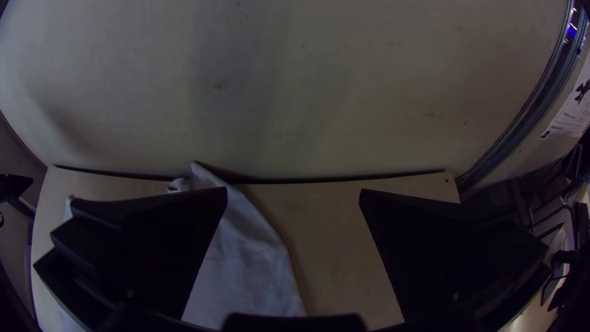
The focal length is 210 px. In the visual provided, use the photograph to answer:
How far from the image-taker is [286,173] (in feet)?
1.107

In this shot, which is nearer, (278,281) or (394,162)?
(278,281)

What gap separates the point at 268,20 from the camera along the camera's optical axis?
0.151 m

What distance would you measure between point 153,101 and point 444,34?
32.7 cm

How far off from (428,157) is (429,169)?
5.0 centimetres

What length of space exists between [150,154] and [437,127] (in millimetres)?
458

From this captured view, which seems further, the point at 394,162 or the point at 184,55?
the point at 394,162

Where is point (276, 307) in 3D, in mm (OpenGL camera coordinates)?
(-23, -227, -221)

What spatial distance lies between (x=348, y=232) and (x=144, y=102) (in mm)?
332

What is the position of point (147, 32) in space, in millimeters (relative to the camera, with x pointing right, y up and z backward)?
(-138, 102, -145)

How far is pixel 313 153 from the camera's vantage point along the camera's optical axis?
29.5 cm

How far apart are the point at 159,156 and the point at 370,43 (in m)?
0.348

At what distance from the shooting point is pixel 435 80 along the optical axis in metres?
0.191

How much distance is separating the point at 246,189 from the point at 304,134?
13.9cm

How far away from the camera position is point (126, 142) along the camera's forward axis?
0.916 ft

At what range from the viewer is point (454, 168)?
35.3 cm

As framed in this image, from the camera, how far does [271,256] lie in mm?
266

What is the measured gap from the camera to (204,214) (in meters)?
0.081

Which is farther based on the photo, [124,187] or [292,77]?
[124,187]

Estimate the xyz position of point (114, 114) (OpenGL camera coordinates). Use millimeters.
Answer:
(-264, 39, -225)

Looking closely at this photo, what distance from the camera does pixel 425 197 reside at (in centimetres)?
30.8

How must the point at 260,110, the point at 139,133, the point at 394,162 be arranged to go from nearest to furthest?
the point at 260,110
the point at 139,133
the point at 394,162

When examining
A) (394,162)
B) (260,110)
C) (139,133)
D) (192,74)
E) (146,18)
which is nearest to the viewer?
(146,18)
